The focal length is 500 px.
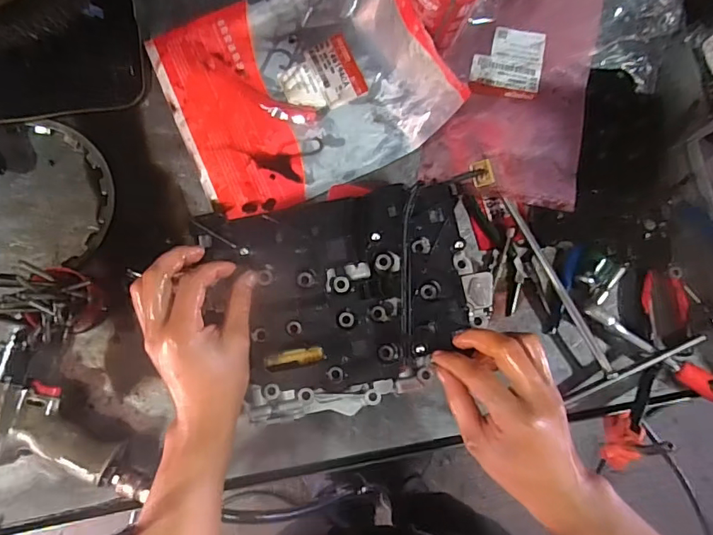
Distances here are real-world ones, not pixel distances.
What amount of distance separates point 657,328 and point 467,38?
1.311 ft

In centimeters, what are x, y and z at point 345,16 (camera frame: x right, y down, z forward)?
(-1.4, -29.6, 59.1)

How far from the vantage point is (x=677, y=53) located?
627 millimetres

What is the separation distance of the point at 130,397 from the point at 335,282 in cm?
26.8

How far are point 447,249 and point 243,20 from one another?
1.272 feet

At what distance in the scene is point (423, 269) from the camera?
440mm

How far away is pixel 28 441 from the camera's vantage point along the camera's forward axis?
45.2 centimetres

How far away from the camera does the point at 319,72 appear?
59.1 cm

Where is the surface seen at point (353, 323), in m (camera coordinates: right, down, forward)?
(-0.003, 0.050, 0.446)

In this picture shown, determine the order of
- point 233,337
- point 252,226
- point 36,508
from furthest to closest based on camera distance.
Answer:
1. point 36,508
2. point 252,226
3. point 233,337

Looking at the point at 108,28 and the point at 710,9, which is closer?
the point at 108,28

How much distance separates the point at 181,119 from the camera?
0.57m

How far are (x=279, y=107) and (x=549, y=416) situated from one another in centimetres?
42.8

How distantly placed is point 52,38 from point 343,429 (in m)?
0.54

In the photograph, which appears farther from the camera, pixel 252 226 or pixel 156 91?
pixel 156 91

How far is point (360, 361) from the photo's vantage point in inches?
17.21

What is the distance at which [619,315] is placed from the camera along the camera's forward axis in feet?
1.86

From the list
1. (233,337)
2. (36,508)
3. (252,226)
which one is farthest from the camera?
(36,508)

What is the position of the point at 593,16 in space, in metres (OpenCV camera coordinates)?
(0.284, -0.302, 0.617)

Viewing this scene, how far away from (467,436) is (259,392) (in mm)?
177

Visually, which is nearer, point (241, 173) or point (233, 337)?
point (233, 337)

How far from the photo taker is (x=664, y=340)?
1.834 feet

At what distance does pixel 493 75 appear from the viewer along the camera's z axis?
23.82 inches
